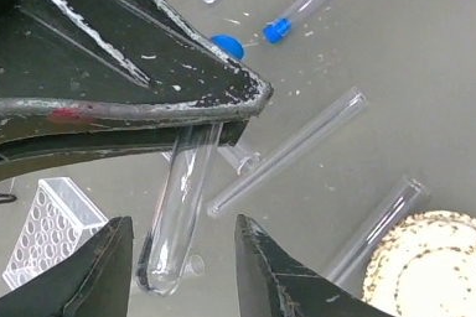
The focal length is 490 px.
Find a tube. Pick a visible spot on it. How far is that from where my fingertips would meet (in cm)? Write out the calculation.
Where the fingertips would meet: at (181, 230), depth ~ 14.9 cm
Tube: at (185, 198), depth ~ 13.2 cm
Ahead = object depth - fingertip depth = 13.2 - 14.9 = -1.7 cm
Right of the fingertips ~ 0.1 cm
Down from the fingertips ~ -1.1 cm
Straight-line distance = sqrt(ahead**2 + right**2 + down**2) = sqrt((-1.7)**2 + 0.1**2 + (-1.1)**2) = 2.0 cm
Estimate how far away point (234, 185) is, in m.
0.382
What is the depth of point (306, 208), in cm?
34.5
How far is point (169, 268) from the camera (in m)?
0.124
